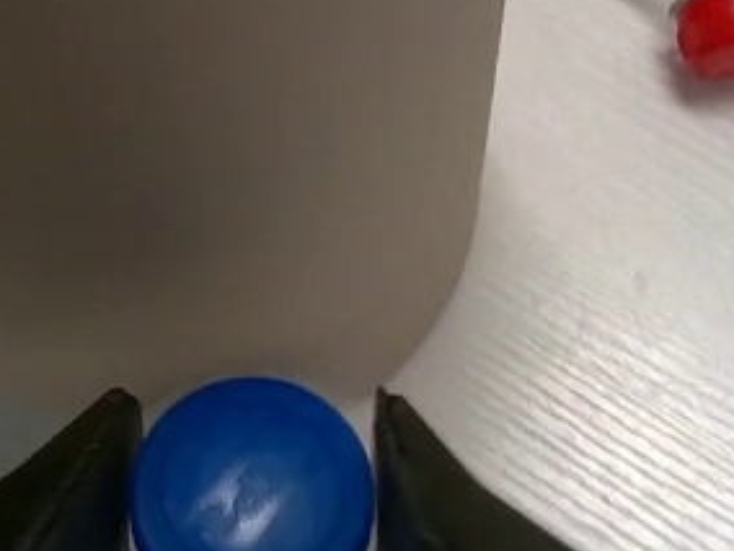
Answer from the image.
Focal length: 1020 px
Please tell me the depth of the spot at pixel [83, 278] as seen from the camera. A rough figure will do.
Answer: Approximately 6 inches.
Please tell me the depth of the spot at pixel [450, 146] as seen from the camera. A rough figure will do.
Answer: Approximately 8 inches.
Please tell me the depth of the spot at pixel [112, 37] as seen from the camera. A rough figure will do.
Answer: Approximately 4 inches.
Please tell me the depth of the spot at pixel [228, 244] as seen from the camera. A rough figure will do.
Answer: Approximately 6 inches.
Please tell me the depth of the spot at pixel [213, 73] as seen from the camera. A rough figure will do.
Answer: Approximately 4 inches.
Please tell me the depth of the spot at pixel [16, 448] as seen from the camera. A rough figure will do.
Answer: Approximately 11 inches.
